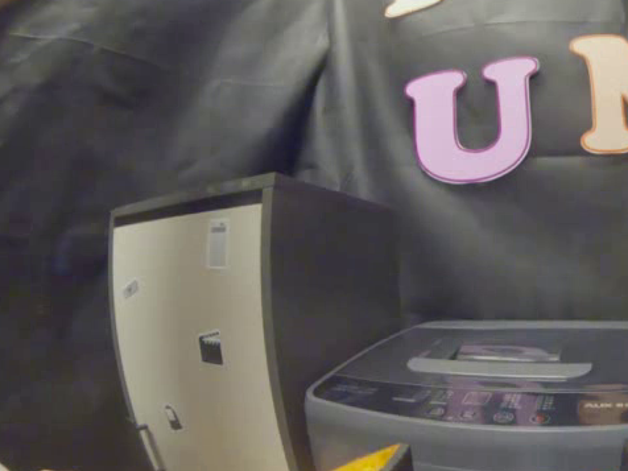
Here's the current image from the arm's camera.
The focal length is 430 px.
Input: Camera-to-point (619, 284) range (cm)? Reply in plain English.
Output: It's 54.0 centimeters away.
Input: How much more distant than the cabinet at (206, 345) is point (604, 173) (cm)? Reply in plain English.
Output: 17.0 centimeters more distance.
Input: Need depth of point (517, 253) from the camera. (in cm) Reply in plain English.
Output: The depth is 63.9 centimeters.
Input: Which is closer: point (626, 123), point (228, 115)? Reply in plain English.
Output: Point (626, 123).
Input: What's the camera-distance offset of point (418, 268) beyond point (591, 209) (cm)? Reply in plain English.
Output: The gap is 15.5 centimeters.
